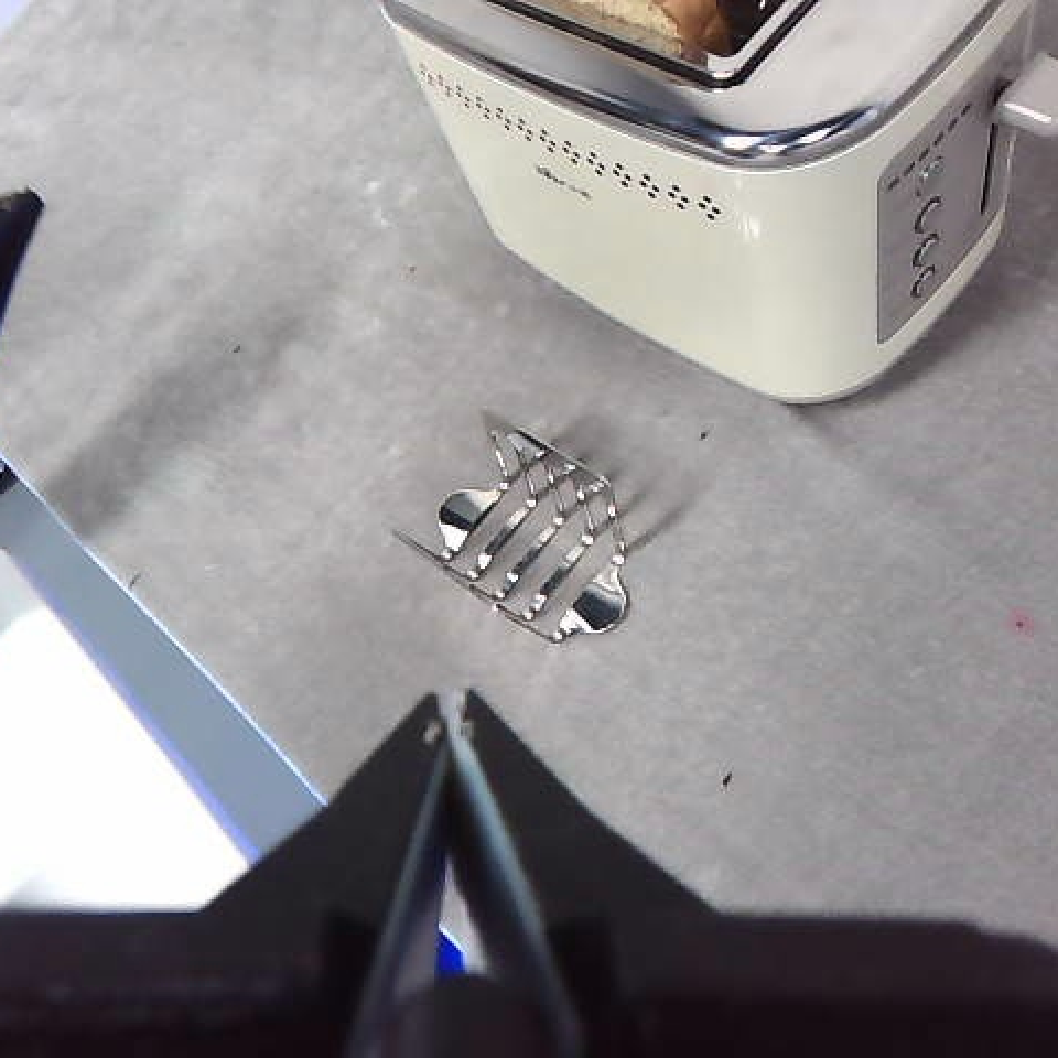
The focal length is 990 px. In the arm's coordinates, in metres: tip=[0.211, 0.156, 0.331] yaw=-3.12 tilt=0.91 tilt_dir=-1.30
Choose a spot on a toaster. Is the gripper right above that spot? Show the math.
Toaster: at (774, 197)
Where the gripper would land: (690, 978)
Gap right in the image: about 0.067 m
Gap up in the image: about 0.224 m
Image right, in the arm's axes = (cos(yaw), sin(yaw)) = (cos(-3.12), sin(-3.12)) = (-1.000, -0.022)
Image up, in the arm's axes = (-sin(yaw), cos(yaw)) = (0.022, -1.000)
Move = gap right * image right + gap up * image up = 0.067 * (-1.000, -0.022) + 0.224 * (0.022, -1.000) = (-0.062, -0.225) m
Goal = tip + move = (0.211, 0.156) + (-0.062, -0.225) = (0.149, -0.069) m
Length of the move = sqrt((-0.062)^2 + (-0.225)^2) = 0.233 m
Lined up (within 0.02 m)? 0.233 >= 0.02, so no
